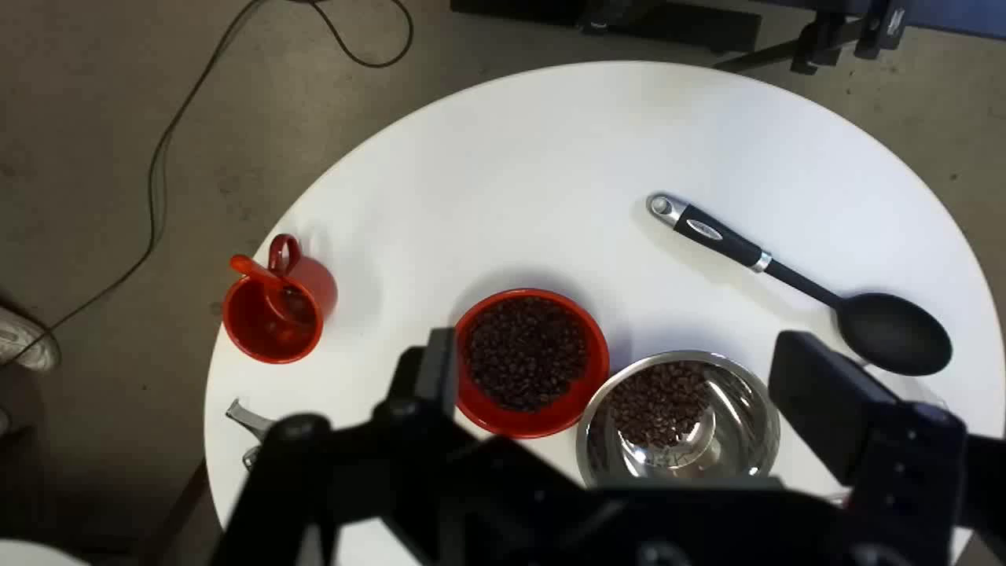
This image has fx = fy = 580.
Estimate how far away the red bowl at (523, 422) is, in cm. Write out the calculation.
Actual size ≈ 15.3 cm
Edge pixels: (531, 289), (534, 438)
Size in the image = √((534 - 531)² + (438 - 289)²) = 149 px
Depth = focal length · actual size / size in the image = 580 · 15.3 / 149 = 59.6 cm
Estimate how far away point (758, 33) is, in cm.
108.8
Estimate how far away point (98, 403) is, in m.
1.524
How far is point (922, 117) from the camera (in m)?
1.200
